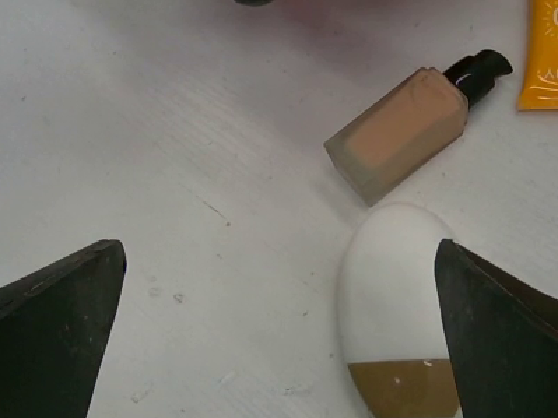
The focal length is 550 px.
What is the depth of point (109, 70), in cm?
36.4
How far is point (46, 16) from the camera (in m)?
0.40
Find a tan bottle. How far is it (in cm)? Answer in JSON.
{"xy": [402, 132], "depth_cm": 26.6}
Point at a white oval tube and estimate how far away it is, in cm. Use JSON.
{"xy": [392, 299], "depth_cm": 24.8}
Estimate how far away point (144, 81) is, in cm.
35.3
